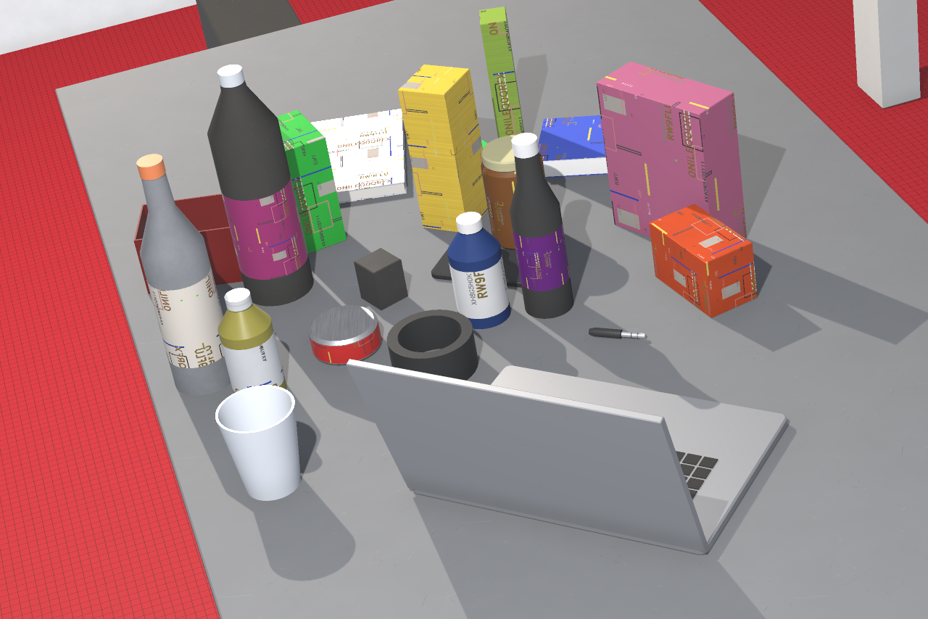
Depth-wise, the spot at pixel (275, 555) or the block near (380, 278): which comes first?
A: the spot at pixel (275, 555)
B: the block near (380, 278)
A
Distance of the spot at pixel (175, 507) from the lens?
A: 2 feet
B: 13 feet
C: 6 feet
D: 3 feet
B
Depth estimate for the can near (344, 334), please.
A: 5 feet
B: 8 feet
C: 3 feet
B
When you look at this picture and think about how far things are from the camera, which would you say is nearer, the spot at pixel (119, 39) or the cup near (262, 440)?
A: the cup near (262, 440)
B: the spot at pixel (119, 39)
A
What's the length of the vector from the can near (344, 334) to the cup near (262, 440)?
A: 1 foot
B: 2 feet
A
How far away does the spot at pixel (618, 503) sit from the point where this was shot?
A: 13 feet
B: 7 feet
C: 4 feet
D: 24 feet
B
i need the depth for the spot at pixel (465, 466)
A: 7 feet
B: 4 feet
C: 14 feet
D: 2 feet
A
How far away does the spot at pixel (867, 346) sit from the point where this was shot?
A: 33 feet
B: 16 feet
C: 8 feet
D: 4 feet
C
